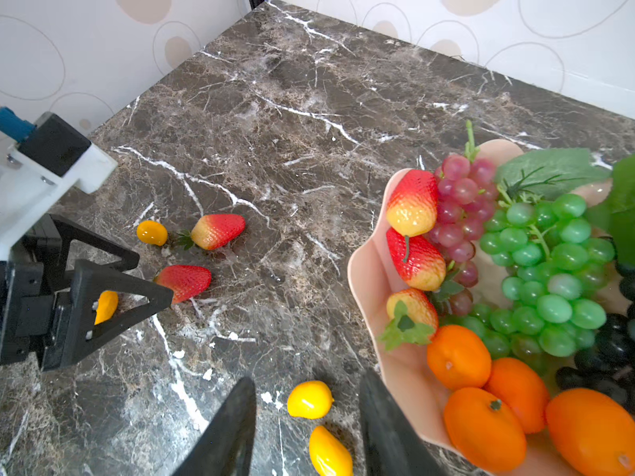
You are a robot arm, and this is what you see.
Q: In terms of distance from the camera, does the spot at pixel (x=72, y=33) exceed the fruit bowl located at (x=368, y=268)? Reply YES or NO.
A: YES
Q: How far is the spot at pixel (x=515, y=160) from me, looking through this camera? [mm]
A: 215 mm
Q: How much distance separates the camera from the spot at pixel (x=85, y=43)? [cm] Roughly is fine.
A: 43 cm
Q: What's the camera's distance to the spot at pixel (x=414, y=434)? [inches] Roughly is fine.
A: 3 in
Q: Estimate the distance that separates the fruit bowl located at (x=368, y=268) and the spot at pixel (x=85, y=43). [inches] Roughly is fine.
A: 23 in
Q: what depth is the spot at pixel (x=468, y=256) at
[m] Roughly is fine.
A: 0.23 m
